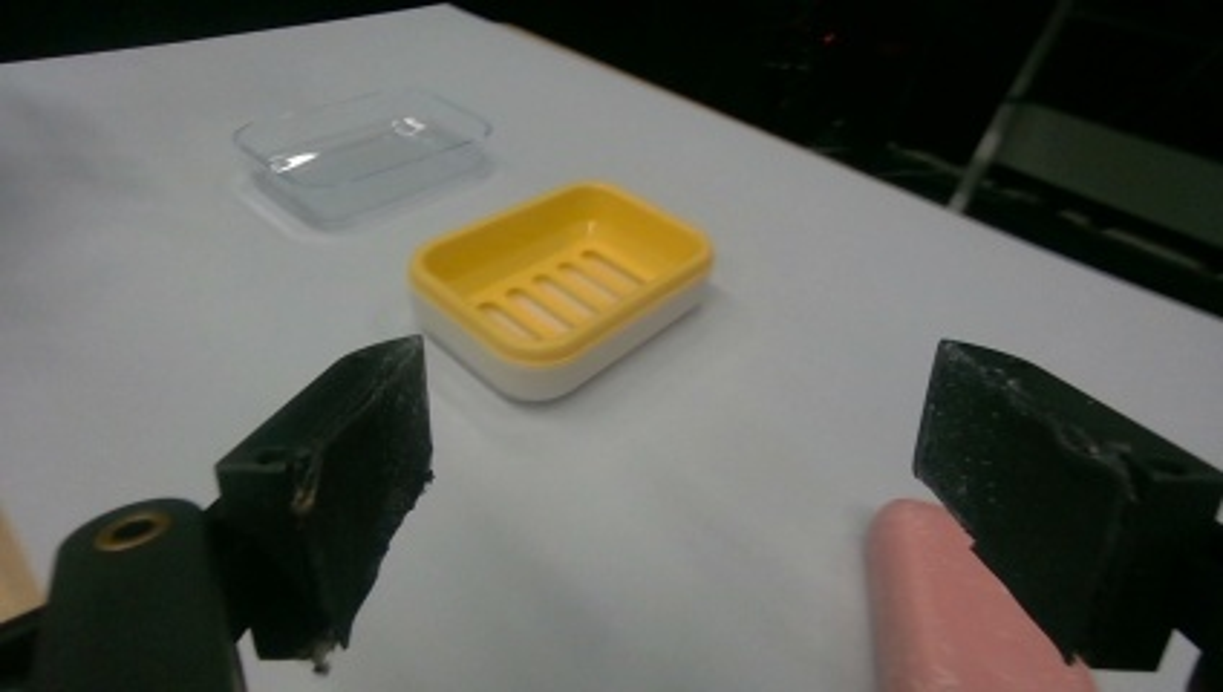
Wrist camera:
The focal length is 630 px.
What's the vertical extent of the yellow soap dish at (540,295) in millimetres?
38 millimeters
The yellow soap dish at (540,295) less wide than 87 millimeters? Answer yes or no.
No
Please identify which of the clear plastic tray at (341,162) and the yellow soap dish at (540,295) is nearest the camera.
The yellow soap dish
